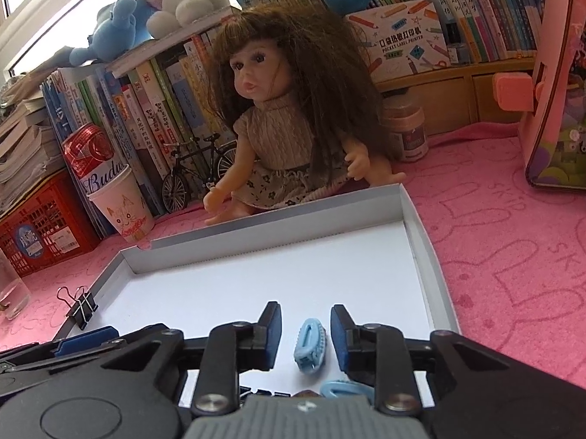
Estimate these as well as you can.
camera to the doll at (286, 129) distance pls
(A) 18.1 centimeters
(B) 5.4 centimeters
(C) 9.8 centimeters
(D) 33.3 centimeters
(D)
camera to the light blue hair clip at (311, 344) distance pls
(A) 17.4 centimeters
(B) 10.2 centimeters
(A)
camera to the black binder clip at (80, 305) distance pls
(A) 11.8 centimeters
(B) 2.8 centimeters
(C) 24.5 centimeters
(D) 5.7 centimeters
(C)
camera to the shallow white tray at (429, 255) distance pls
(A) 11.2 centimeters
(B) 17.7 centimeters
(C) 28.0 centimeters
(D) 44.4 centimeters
(B)
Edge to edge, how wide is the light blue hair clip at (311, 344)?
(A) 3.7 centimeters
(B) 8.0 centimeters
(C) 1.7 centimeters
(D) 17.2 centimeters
(C)
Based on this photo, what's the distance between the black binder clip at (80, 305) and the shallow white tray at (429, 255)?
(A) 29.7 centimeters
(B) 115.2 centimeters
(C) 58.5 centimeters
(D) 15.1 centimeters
(A)
